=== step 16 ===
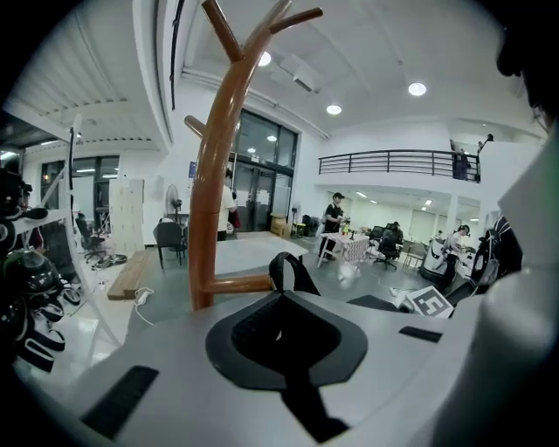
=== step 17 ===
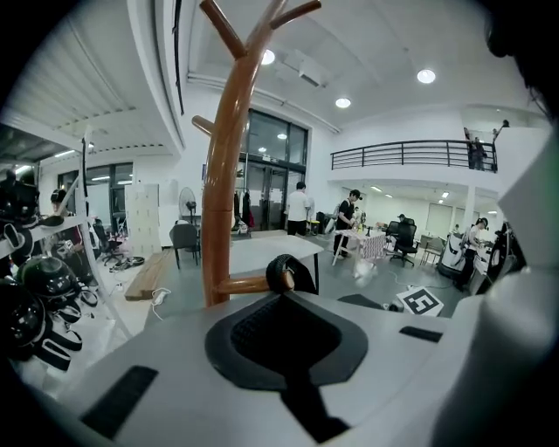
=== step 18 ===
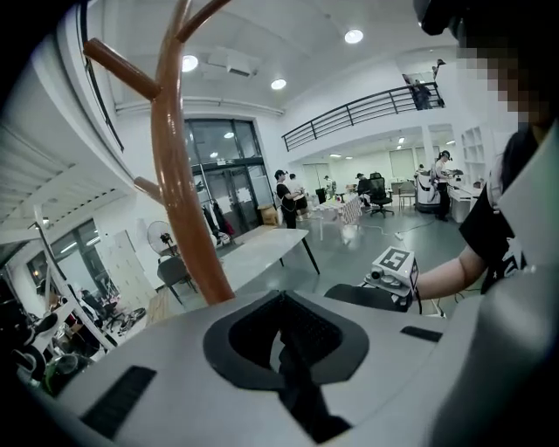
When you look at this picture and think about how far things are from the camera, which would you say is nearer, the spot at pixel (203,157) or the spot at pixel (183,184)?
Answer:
spot at pixel (183,184)
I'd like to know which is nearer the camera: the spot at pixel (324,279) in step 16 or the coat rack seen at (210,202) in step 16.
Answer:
coat rack seen at (210,202) in step 16
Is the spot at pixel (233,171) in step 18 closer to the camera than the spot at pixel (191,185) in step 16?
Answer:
nope
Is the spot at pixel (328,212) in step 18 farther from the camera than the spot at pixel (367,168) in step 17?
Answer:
nope
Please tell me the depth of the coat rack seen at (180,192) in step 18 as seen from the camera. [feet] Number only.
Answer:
0.3
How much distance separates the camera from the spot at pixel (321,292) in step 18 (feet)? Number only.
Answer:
5.0
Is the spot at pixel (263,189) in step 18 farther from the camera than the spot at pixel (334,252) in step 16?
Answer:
yep
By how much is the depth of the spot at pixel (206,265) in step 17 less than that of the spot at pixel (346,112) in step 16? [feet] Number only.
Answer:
12.0
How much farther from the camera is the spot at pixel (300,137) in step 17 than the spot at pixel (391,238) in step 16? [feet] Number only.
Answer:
6.9
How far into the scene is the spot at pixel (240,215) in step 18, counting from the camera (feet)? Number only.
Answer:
15.6
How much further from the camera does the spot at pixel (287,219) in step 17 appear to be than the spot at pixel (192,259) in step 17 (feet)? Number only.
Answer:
9.2
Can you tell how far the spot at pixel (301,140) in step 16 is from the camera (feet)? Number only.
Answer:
16.9
